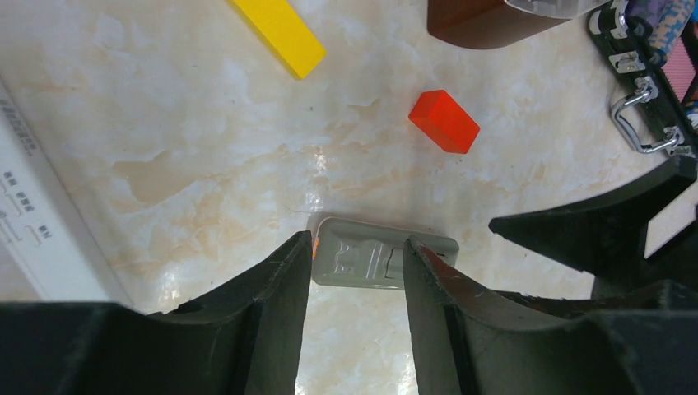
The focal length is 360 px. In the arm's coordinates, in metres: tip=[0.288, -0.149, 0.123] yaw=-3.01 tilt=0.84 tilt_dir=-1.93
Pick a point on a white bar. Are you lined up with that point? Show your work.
White bar: at (41, 239)
Spot straight below the gripper: (279, 203)
Offset right in the image: about -0.123 m
Offset up in the image: about -0.003 m
Image right, in the arm's axes = (cos(yaw), sin(yaw)) = (cos(-3.01), sin(-3.01)) = (-0.991, -0.131)
Image up, in the arm's axes = (-sin(yaw), cos(yaw)) = (0.131, -0.991)
Move = offset right * image right + offset up * image up = -0.123 * (-0.991, -0.131) + (-0.003) * (0.131, -0.991) = (0.121, 0.019) m
Target = tip + move = (0.288, -0.149) + (0.121, 0.019) = (0.409, -0.130) m
Length of the move = sqrt(0.121^2 + 0.019^2) = 0.122 m
Lined up (within 0.02 m)? 0.122 >= 0.02, so no
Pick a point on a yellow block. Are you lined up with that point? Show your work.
Yellow block: at (280, 33)
Spot straight below the gripper: (279, 203)
Offset right in the image: about -0.002 m
Offset up in the image: about 0.107 m
Image right, in the arm's axes = (cos(yaw), sin(yaw)) = (cos(-3.01), sin(-3.01)) = (-0.991, -0.131)
Image up, in the arm's axes = (-sin(yaw), cos(yaw)) = (0.131, -0.991)
Move = offset right * image right + offset up * image up = -0.002 * (-0.991, -0.131) + 0.107 * (0.131, -0.991) = (0.016, -0.106) m
Target = tip + move = (0.288, -0.149) + (0.016, -0.106) = (0.304, -0.255) m
Length of the move = sqrt(0.016^2 + (-0.106)^2) = 0.107 m
Lined up (within 0.02 m)? 0.107 >= 0.02, so no
